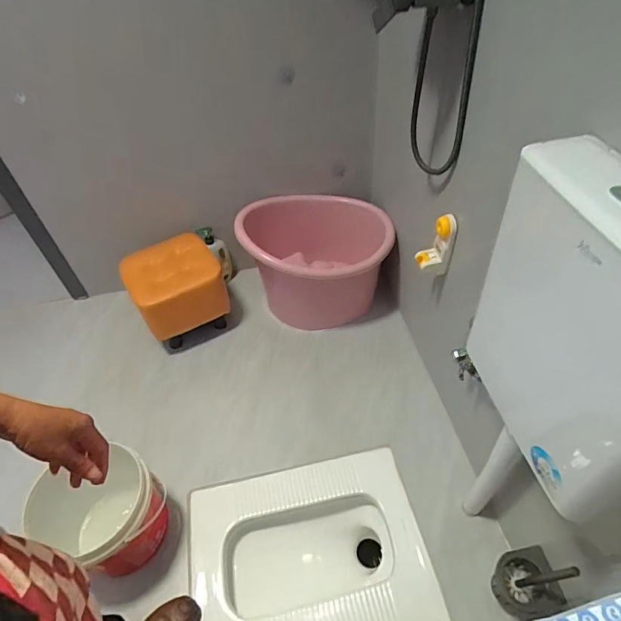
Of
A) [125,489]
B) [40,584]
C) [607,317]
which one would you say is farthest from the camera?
[125,489]

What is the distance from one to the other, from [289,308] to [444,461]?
0.75 meters

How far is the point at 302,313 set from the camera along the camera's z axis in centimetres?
163.5

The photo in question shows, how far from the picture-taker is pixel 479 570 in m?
1.08

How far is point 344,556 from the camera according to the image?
1.32 m

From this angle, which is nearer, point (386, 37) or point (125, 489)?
point (386, 37)

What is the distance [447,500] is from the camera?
1.23 metres

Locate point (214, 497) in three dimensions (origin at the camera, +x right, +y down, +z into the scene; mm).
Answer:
(-283, 549, 1273)

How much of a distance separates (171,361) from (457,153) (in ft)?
4.10

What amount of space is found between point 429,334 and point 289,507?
2.227ft

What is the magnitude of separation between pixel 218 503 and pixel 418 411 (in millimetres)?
676

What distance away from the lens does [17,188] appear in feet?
4.99

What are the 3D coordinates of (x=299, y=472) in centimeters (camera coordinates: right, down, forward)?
(-3.2, 49.2, 131.5)

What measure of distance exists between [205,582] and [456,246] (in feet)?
3.61

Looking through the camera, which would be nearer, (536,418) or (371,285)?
(536,418)

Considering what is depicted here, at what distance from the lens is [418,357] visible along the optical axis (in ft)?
5.03

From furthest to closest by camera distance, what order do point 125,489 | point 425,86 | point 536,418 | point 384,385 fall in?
point 384,385
point 125,489
point 536,418
point 425,86

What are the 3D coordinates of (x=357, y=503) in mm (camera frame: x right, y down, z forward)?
(140, 579, 1293)

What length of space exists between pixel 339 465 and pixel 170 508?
1.670 feet

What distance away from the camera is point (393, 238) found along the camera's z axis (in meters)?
1.51

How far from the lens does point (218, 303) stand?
5.046ft

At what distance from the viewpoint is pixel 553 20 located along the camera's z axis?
2.260ft

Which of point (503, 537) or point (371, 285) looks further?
point (371, 285)
